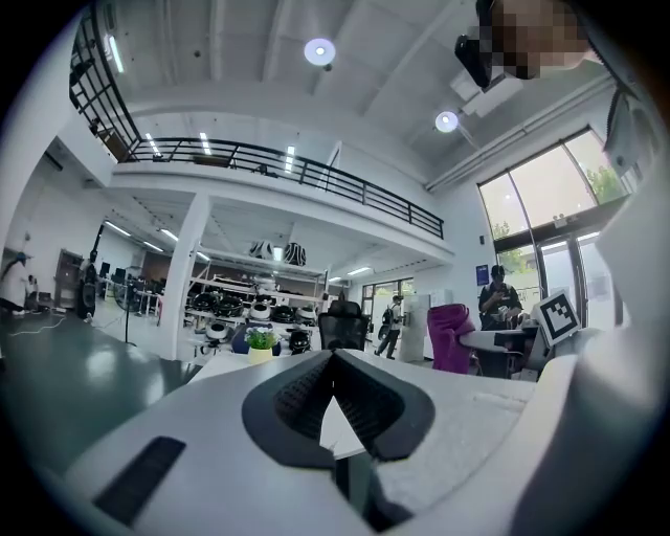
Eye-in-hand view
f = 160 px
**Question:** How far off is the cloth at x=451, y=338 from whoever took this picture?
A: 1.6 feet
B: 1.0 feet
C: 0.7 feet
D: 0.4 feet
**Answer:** C: 0.7 feet

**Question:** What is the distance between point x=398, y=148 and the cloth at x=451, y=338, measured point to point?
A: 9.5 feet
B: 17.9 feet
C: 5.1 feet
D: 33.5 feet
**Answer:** B: 17.9 feet

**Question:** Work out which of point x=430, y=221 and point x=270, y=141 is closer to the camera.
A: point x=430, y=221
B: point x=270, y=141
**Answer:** A: point x=430, y=221

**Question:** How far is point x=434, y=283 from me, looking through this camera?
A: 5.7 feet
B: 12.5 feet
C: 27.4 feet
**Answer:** B: 12.5 feet

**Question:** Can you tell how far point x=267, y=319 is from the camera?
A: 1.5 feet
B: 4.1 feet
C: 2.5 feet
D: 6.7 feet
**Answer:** D: 6.7 feet

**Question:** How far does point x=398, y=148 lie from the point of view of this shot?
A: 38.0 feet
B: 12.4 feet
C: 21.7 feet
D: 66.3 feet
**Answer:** B: 12.4 feet

